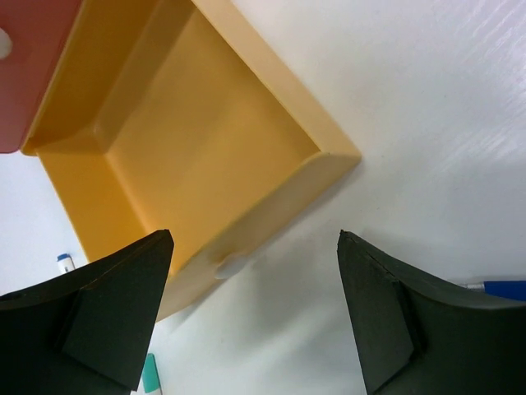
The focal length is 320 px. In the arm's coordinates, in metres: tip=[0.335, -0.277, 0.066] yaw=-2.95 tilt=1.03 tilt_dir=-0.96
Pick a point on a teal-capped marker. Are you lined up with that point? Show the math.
Teal-capped marker: pixel (150, 376)
Where the gripper would land if lowered vertically: (306, 230)
Gap right in the picture: about -0.159 m
Gap up in the picture: about -0.136 m
Picture right, in the arm's axes = (cos(yaw), sin(yaw)) = (cos(-2.95), sin(-2.95)) = (-0.982, -0.190)
Picture up, in the arm's axes = (-sin(yaw), cos(yaw)) = (0.190, -0.982)
Move = gap right * picture right + gap up * picture up = -0.159 * (-0.982, -0.190) + (-0.136) * (0.190, -0.982) = (0.130, 0.164) m
Goal = tip + move = (0.335, -0.277) + (0.130, 0.164) = (0.465, -0.113) m
Length of the move = sqrt(0.130^2 + 0.164^2) = 0.209 m
Lined up (within 0.02 m)? 0.209 >= 0.02, so no
